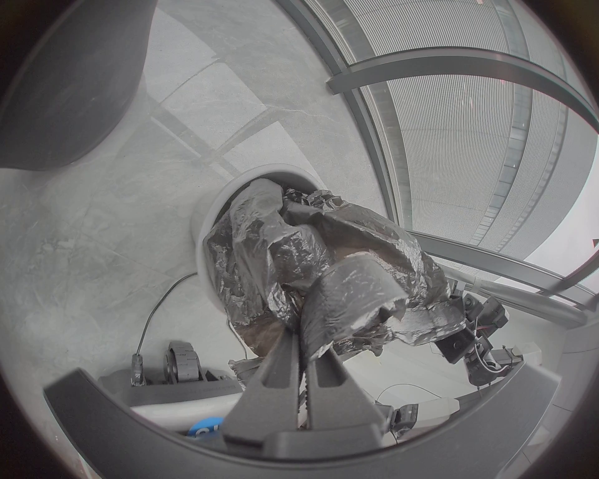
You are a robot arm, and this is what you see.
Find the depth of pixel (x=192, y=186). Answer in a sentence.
Looking through the camera, pixel (x=192, y=186) is about 32 centimeters away.
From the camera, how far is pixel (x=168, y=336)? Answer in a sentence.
In camera coordinates, pixel (x=168, y=336) has a depth of 32 centimeters.
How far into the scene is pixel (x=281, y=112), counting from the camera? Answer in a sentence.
Pixel (x=281, y=112) has a depth from the camera of 41 centimeters.
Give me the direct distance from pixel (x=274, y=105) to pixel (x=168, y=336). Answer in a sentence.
As the crow flies, pixel (x=274, y=105) to pixel (x=168, y=336) is 72 centimeters.
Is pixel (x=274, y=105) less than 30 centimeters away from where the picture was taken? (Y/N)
N
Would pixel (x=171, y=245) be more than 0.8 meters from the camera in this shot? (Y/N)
N
